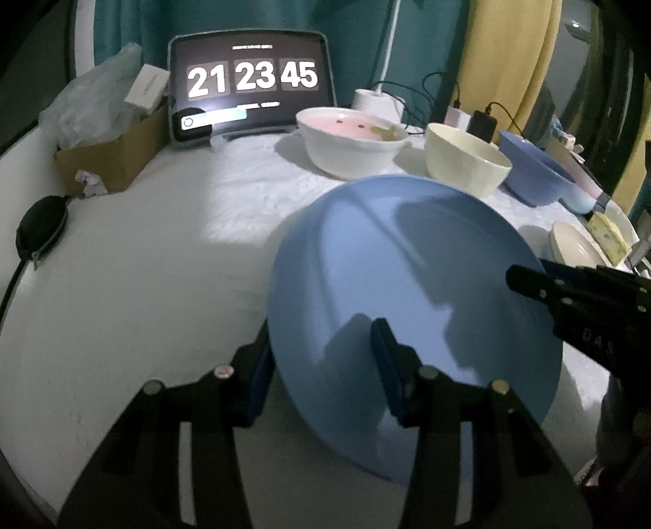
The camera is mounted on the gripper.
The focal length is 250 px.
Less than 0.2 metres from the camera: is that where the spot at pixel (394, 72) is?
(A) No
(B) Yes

(A)

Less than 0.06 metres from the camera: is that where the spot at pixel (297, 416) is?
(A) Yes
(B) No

(B)

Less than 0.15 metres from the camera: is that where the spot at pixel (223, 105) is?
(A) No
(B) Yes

(A)

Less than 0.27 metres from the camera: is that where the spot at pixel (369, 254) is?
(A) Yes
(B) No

(A)

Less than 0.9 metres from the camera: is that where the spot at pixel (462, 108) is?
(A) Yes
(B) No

(A)

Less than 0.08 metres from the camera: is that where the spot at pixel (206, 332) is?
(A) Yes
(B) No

(B)

